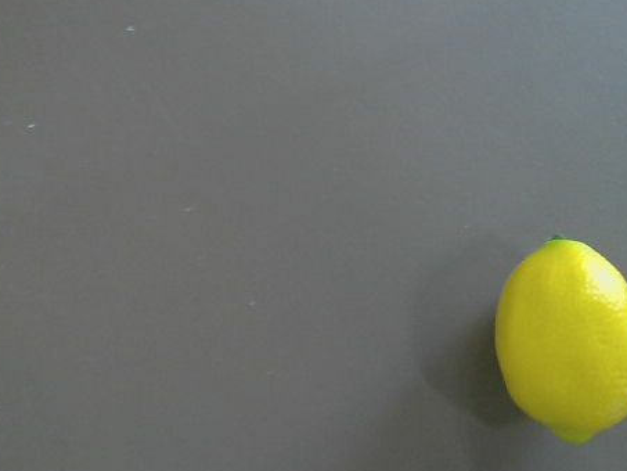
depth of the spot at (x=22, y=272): 31 centimeters
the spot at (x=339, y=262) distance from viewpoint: 33 centimeters
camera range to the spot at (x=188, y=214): 33 centimeters
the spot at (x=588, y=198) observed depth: 36 centimeters
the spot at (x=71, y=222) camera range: 32 centimeters
